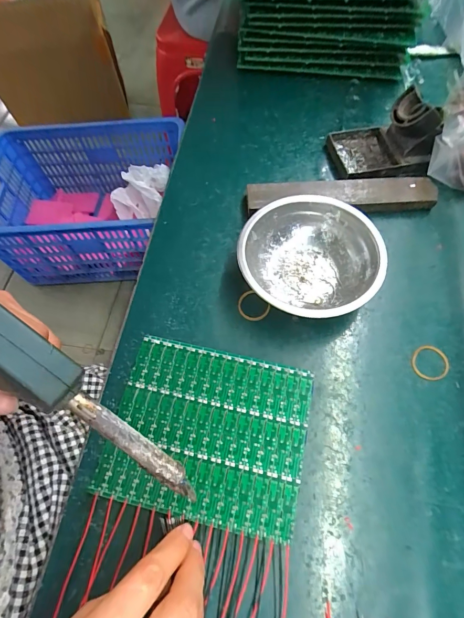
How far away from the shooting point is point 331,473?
260mm

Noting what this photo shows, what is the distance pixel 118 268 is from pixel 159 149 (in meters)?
0.401

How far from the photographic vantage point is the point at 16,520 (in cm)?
30.0

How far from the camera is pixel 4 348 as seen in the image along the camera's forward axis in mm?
174

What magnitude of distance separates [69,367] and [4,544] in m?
0.226

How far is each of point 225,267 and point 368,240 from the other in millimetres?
138

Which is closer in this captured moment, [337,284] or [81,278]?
[337,284]

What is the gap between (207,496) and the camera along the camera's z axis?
24.3 cm

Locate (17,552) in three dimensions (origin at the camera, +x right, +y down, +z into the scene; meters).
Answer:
(-0.186, 0.211, 0.289)

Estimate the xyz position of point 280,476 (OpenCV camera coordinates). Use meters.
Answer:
(0.036, 0.124, 0.248)

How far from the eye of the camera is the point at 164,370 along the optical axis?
28.4cm

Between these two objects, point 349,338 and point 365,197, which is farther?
point 365,197

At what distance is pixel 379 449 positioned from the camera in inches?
10.49

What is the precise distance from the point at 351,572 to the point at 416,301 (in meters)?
0.230

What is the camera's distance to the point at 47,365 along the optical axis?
181mm

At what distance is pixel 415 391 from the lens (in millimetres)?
285

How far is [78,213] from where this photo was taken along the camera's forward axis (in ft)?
3.714

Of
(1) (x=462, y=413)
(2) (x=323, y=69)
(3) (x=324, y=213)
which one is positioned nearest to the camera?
(1) (x=462, y=413)

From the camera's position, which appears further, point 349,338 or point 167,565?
point 349,338

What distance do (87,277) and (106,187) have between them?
357mm

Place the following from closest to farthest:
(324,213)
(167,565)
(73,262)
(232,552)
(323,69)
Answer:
(167,565) < (232,552) < (324,213) < (323,69) < (73,262)

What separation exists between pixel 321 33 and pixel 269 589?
593 mm

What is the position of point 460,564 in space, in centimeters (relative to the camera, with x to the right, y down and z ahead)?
(16.0, 18.0, 23.4)
